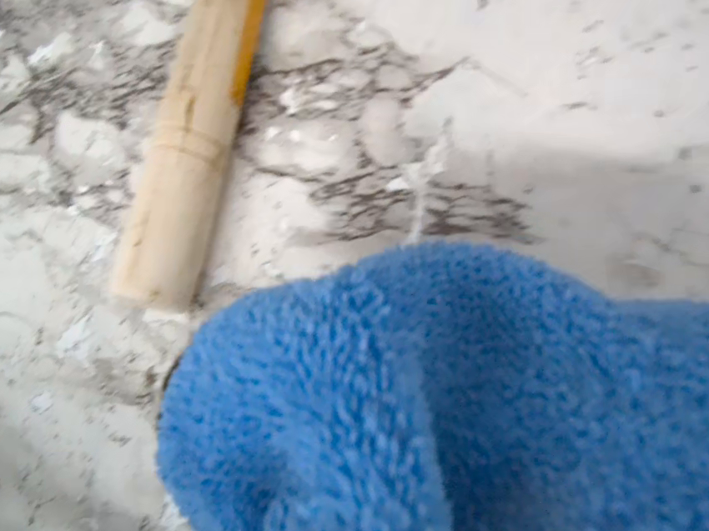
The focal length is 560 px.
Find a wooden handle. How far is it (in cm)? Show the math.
Position in the image: (167, 237)
Opposite edges: (165, 93), (239, 115)
Apparent span = √((239 − 165)² + (115 − 93)²) = 77 px
Physical span ≈ 2.3 cm
Depth = focal length × physical span ÷ apparent span = 560 × 2.3 ÷ 77 = 16.7 cm
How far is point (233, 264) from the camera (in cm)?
18.0
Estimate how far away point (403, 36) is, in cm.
17.7
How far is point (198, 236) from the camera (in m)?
0.17
